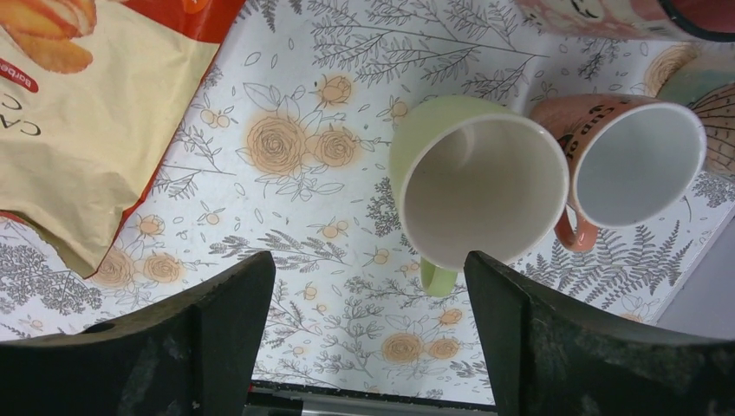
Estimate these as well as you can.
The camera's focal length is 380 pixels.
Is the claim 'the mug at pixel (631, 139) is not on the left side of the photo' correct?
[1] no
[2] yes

[2]

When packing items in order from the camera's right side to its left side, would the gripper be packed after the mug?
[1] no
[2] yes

[2]

